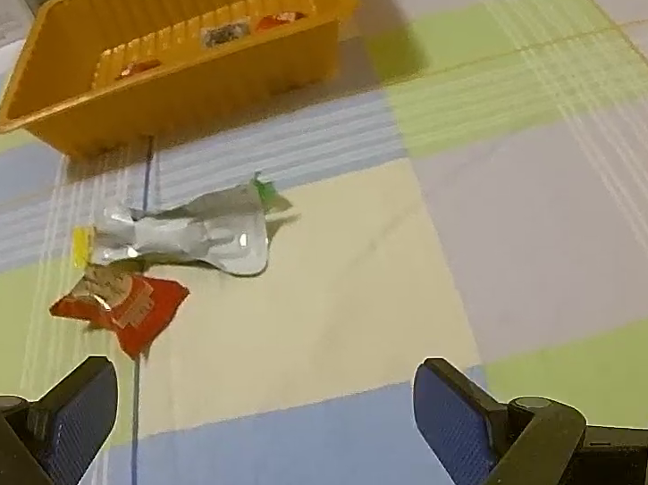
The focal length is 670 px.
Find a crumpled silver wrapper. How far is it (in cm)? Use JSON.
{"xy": [192, 231], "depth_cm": 37.2}
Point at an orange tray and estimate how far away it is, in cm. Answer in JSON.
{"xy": [54, 35], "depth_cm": 56.2}
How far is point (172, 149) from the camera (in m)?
0.468
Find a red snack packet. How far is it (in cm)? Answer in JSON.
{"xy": [125, 303], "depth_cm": 34.8}
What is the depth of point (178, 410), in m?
0.318
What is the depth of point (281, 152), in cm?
42.6
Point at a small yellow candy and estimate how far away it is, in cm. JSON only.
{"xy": [82, 242], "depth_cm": 41.5}
